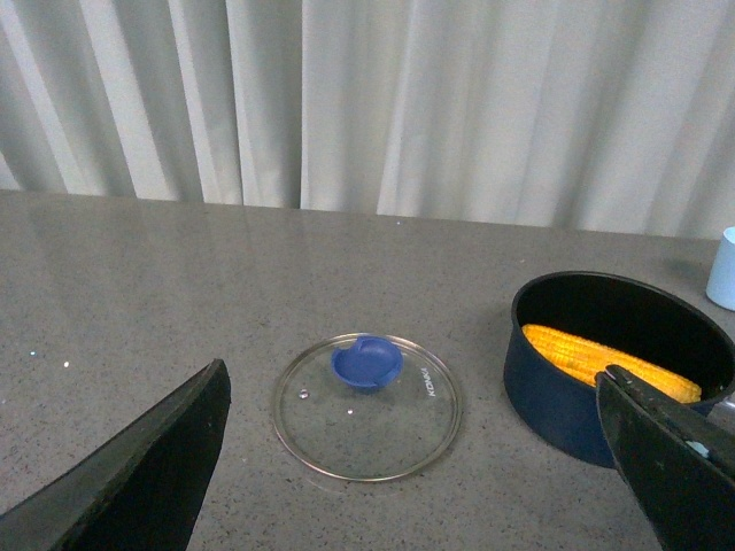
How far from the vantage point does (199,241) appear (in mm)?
682

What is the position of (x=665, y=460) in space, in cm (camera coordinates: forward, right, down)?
(7.9, 5.2, 3.1)

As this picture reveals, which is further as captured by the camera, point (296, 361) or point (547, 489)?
point (296, 361)

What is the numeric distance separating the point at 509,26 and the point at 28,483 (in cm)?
68.6

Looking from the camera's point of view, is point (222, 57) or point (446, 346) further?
point (222, 57)

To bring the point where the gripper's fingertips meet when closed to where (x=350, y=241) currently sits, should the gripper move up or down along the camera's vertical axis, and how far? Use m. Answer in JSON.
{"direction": "up", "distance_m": 0.082}

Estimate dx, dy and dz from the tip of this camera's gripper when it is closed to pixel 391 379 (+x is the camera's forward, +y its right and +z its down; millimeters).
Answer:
(275, 11, 58)

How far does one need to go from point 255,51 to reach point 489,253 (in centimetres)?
42.7

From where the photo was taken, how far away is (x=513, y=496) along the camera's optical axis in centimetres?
33.5

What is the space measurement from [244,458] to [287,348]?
5.33 inches

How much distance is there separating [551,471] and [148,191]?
2.410 ft

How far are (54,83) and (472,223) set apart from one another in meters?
0.687

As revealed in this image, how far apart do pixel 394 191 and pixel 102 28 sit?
0.475m

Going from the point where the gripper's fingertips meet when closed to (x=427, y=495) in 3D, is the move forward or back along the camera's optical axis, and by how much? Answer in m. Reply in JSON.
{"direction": "forward", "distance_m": 0.234}

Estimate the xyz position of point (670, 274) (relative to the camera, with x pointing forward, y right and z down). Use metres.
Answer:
(0.603, 0.403, -0.010)

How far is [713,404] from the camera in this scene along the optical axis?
312mm

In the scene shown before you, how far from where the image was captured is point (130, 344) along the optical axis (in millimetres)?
478

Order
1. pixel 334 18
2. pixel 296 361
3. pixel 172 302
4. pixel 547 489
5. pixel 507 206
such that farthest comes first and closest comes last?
pixel 507 206
pixel 334 18
pixel 172 302
pixel 296 361
pixel 547 489

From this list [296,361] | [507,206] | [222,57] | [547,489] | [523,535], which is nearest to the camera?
[523,535]

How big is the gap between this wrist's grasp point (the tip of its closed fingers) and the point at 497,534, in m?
0.271

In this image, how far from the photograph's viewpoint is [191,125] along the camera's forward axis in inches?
26.93

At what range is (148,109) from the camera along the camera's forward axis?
0.701 meters

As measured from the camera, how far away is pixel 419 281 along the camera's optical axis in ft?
1.919

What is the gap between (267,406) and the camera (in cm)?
40.5

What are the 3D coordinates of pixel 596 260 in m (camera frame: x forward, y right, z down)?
(0.638, 0.322, -0.032)

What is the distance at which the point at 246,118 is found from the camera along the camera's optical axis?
660 mm

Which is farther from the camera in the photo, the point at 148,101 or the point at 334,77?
the point at 148,101
